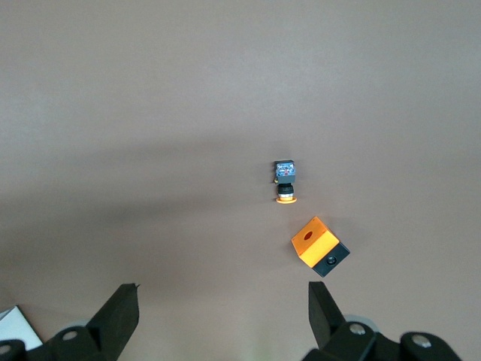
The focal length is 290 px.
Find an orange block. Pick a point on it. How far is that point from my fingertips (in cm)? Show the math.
Where the fingertips would meet: pixel (223, 287), depth ≈ 16.4 cm
Orange block: pixel (314, 241), depth ≈ 52.2 cm
Ahead = object depth - fingertip depth = 52.2 - 16.4 = 35.8 cm
Right of the fingertips ≈ 14.1 cm
Down from the fingertips ≈ 4.7 cm
Distance = √(ahead² + right² + down²) = √(35.8² + 14.1² + 4.7²) = 38.8 cm
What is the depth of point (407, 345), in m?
0.09
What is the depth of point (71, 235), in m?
0.57
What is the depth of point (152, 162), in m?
0.55
